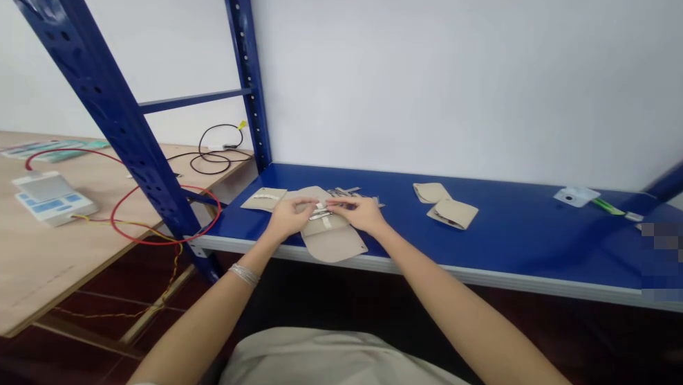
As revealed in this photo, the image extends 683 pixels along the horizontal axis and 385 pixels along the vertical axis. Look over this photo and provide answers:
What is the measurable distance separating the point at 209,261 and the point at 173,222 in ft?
0.573

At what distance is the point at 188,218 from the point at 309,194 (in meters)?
0.254

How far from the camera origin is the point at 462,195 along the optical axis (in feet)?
2.093

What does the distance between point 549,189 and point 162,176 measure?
0.879 metres

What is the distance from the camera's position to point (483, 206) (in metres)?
0.655

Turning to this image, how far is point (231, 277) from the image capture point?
0.330m

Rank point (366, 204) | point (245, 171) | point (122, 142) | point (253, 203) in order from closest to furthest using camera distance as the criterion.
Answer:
point (122, 142)
point (366, 204)
point (253, 203)
point (245, 171)

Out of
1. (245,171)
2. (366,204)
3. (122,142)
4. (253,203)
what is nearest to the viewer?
(122,142)

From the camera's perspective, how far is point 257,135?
63.1 centimetres

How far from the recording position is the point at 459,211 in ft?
1.693

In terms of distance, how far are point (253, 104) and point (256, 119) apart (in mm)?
56

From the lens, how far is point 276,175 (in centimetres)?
76.3

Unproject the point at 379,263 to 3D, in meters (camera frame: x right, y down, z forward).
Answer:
(0.062, 0.158, 0.401)

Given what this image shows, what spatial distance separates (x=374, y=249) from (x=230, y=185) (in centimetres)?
66.4

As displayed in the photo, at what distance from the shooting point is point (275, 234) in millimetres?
375

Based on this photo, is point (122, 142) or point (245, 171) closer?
point (122, 142)

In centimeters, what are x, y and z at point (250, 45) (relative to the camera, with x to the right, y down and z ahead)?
(-21.7, -46.7, 45.3)

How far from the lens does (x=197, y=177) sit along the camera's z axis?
0.522 meters

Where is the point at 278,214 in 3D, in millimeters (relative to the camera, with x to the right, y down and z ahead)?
(-116, 53, 399)

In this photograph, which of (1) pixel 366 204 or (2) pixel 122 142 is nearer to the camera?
(2) pixel 122 142

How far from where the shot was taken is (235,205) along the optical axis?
0.505 m

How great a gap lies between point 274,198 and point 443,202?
39.9cm
